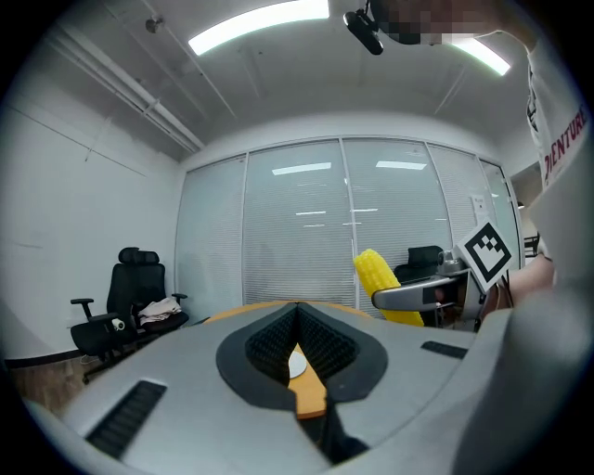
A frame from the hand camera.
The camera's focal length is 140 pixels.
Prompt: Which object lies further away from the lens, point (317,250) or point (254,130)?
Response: point (254,130)

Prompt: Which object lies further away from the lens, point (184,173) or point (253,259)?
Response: point (184,173)

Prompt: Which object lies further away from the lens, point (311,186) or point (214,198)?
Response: point (214,198)

